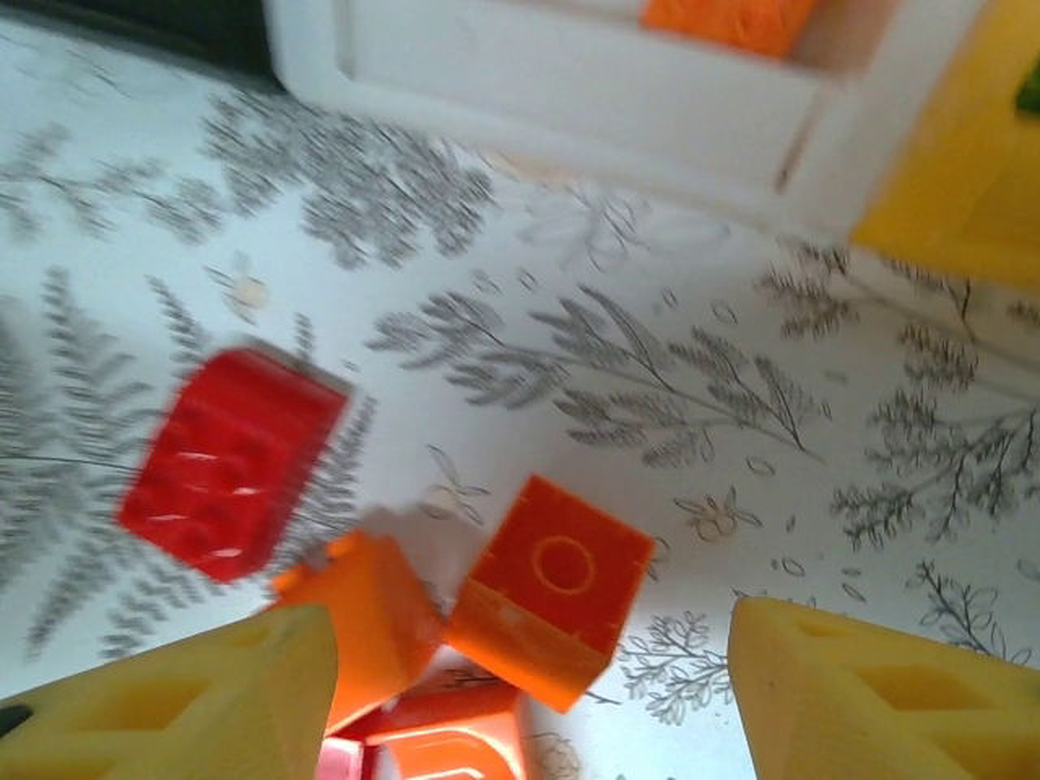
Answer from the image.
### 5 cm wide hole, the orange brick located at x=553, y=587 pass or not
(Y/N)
Y

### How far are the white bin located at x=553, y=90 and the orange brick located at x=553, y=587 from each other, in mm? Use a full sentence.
A straight line from the white bin located at x=553, y=90 to the orange brick located at x=553, y=587 would be 95 mm long.

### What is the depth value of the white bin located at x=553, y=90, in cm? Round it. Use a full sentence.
The white bin located at x=553, y=90 is at a depth of 12 cm.

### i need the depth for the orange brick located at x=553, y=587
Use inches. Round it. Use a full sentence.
The range from the camera to the orange brick located at x=553, y=587 is 5 in.

